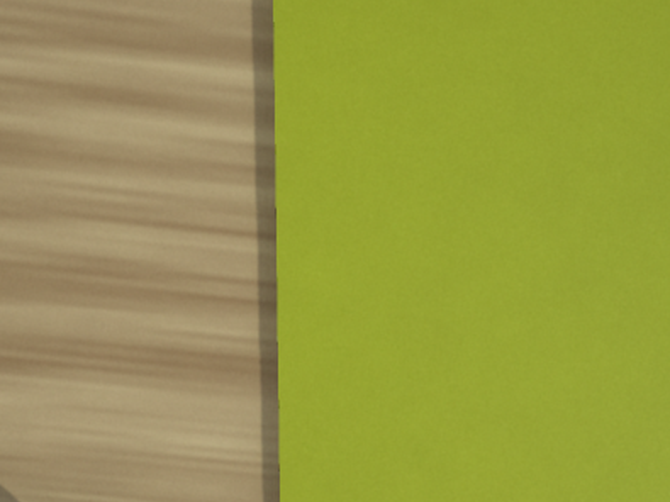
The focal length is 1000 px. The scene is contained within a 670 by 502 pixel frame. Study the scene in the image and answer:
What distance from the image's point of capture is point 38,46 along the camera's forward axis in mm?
124

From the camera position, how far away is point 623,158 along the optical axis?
134 millimetres

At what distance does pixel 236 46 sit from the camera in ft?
0.412

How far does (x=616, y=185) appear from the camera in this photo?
0.443 ft

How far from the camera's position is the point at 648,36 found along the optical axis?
127 millimetres

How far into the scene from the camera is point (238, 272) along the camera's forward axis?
13.9 cm
